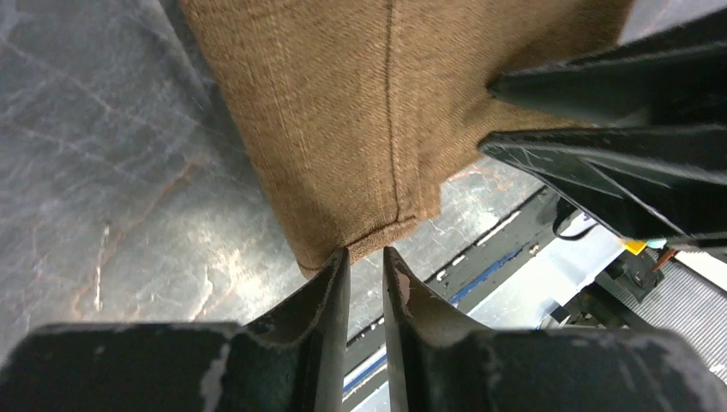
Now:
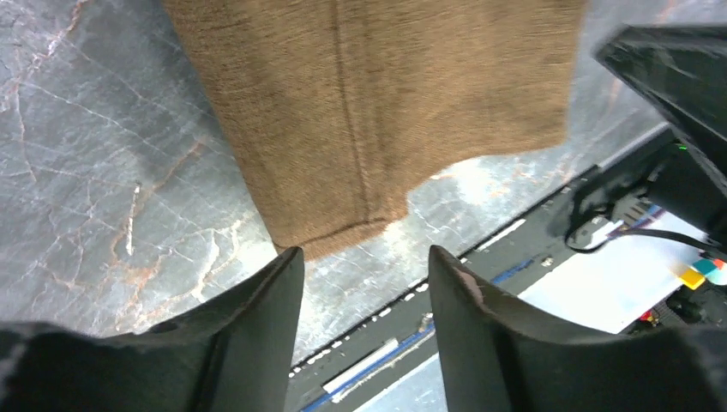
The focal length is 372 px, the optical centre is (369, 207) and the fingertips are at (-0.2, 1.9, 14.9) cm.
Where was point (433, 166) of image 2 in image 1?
[463, 159]
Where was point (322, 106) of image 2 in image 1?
[364, 104]
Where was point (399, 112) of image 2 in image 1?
[439, 102]
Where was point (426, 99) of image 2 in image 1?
[466, 87]
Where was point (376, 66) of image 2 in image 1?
[424, 52]
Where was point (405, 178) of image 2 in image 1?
[437, 174]
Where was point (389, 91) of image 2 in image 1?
[432, 79]
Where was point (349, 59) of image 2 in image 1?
[398, 45]
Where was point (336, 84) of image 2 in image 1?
[380, 76]
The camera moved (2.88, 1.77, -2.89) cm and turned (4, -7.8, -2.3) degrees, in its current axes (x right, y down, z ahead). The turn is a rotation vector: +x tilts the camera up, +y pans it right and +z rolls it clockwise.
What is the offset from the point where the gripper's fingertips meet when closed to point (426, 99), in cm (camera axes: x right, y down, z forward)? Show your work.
Match in image 1: (466, 87)
Lens distortion: small
With the camera's turn undone = (466, 87) rotated by (-4, 7.8, 2.3) degrees = (524, 115)
Parallax in x = 524 - 426 = 98 px
Pixels from centre = 524 - 369 = 155 px
Depth = (focal length * move right - pixels from centre * move ahead) / parallax = (372 * 2.88 - 155 * (-2.89)) / 98 = (1071.36 - (-447.95)) / 98 = 1519.31 / 98 = 15.5 cm
Right of the camera = (x - centre x) * depth / focal length = (426 - 369) * 15.5 / 372 = 2.4 cm
Down from the camera = (y - centre y) * depth / focal length = (99 - 207) * 15.5 / 372 = -4.5 cm
Offset = (right, down, depth) - fingertips = (2.4, -4.5, 15.5) - (-0.2, 1.9, 14.9) = (2.6, -6.4, 0.6) cm
Between the fingers? no
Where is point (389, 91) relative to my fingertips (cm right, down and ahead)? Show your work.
Match in image 1: (432, 79)
Lens distortion: small
With the camera's turn undone = (432, 79) rotated by (-4, 7.8, 2.3) degrees = (488, 107)
Parallax in x = 488 - 389 = 99 px
Pixels from centre = 488 - 369 = 119 px
Depth = (focal length * move right - pixels from centre * move ahead) / parallax = (372 * 2.88 - 119 * (-2.89)) / 99 = (1071.36 - (-343.91)) / 99 = 1415.27 / 99 = 14.3 cm
Right of the camera = (x - centre x) * depth / focal length = (389 - 369) * 14.3 / 372 = 0.8 cm
Down from the camera = (y - centre y) * depth / focal length = (91 - 207) * 14.3 / 372 = -4.5 cm
Offset = (right, down, depth) - fingertips = (0.8, -4.5, 14.3) - (-0.2, 1.9, 14.9) = (1.0, -6.4, -0.6) cm
Between the fingers? no
